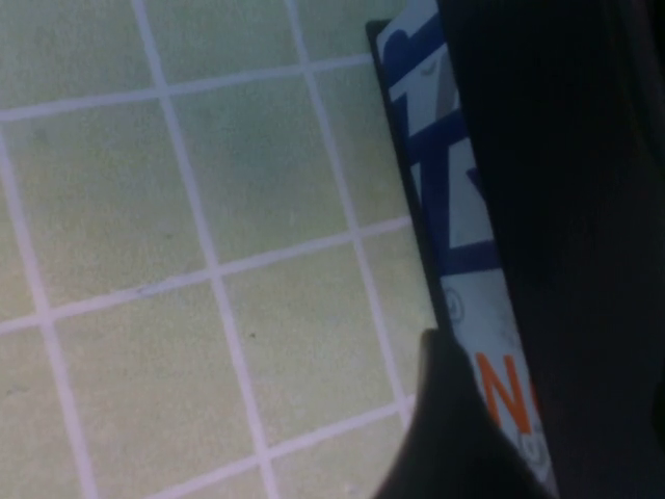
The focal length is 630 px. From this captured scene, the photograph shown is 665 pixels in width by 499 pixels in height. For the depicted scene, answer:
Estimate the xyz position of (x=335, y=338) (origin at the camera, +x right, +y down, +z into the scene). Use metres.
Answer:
(0.001, 0.021, 0.171)

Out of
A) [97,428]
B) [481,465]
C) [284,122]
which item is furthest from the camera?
[284,122]

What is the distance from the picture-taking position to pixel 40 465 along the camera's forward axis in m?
0.146

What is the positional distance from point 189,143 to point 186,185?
1.1 cm

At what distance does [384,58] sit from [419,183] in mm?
38

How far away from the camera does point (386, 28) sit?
179 millimetres

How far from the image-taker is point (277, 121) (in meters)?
0.173

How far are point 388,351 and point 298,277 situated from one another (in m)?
0.033

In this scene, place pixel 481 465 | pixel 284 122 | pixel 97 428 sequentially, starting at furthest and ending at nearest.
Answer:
pixel 284 122, pixel 97 428, pixel 481 465

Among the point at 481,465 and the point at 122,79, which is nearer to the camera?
the point at 481,465

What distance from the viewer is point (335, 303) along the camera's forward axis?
17.3cm

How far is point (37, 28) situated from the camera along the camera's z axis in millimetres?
157

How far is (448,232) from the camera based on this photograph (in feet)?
0.559

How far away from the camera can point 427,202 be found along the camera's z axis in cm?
17.7

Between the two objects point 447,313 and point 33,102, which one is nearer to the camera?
point 33,102

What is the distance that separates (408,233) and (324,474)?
0.231 feet

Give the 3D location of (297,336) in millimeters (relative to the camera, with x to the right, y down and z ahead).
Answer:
(-9, 20, 168)

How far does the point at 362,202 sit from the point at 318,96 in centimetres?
3.2

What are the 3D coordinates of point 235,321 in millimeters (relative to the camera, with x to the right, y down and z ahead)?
(-25, 15, 163)

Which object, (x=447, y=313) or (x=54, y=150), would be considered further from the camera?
(x=447, y=313)

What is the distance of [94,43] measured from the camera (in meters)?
0.160

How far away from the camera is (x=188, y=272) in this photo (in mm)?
161

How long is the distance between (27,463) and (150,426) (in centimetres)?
2.8
